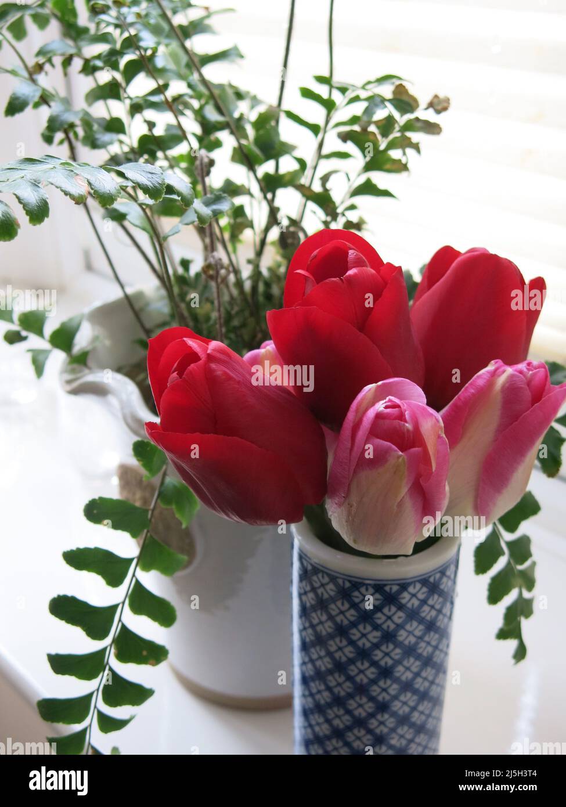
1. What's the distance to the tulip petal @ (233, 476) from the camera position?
45.1 cm
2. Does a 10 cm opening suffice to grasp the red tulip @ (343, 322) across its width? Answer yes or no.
Yes
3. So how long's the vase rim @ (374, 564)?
6.2 cm
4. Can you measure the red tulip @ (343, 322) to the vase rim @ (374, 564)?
11.1 cm
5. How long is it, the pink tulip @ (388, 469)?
6.4 cm
